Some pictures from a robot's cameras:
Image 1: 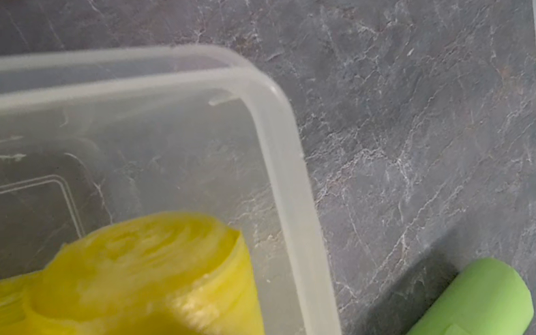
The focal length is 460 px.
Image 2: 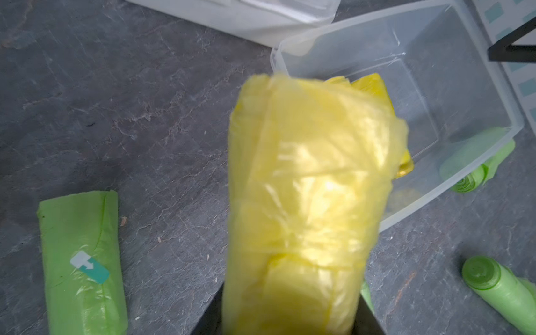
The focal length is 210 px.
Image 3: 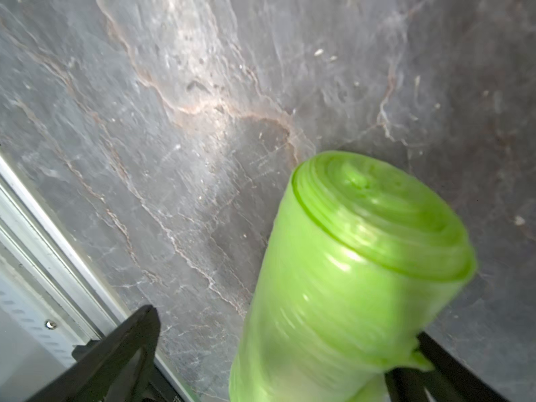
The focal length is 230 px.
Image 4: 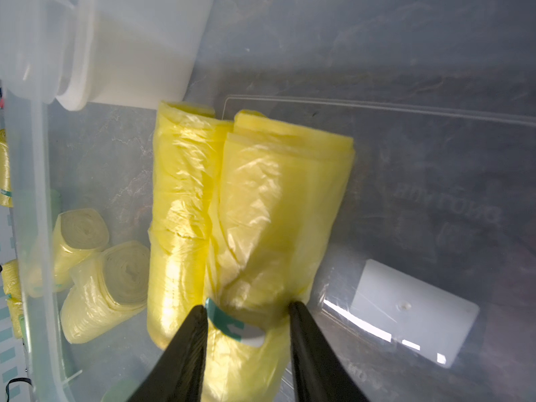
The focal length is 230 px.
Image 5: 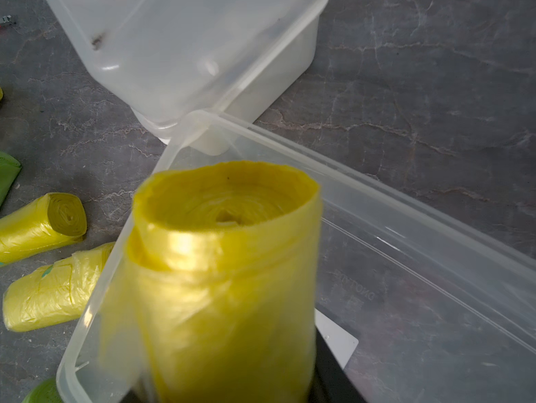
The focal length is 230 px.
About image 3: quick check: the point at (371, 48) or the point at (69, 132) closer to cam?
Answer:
the point at (371, 48)
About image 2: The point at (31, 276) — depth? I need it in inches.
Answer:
8.5 inches
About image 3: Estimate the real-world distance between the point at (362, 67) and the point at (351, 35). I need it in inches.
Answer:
0.4 inches
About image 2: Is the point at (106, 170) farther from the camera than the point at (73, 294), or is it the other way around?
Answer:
the point at (106, 170)
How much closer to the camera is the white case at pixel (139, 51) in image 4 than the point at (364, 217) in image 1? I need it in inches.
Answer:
5.7 inches
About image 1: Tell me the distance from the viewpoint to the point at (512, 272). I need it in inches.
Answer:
11.8 inches
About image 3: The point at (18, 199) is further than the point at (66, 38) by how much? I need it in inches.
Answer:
1.9 inches
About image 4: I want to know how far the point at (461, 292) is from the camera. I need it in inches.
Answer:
4.0 inches
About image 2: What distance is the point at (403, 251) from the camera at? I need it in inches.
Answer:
11.5 inches
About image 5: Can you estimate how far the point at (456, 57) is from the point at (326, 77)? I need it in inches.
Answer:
3.9 inches
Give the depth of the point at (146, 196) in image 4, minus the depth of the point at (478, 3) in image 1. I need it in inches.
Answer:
-5.2 inches
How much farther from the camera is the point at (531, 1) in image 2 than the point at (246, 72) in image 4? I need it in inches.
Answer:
10.2 inches
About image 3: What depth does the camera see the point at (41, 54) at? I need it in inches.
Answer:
3.4 inches
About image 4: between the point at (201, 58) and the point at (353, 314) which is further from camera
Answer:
the point at (201, 58)
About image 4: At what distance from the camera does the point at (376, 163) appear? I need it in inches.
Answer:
4.3 inches
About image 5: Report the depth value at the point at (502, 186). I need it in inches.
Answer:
7.5 inches
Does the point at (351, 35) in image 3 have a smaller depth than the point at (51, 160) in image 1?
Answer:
yes
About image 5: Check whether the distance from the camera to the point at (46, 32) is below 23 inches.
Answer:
yes
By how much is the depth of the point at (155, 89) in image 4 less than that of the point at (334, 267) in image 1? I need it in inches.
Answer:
4.2 inches
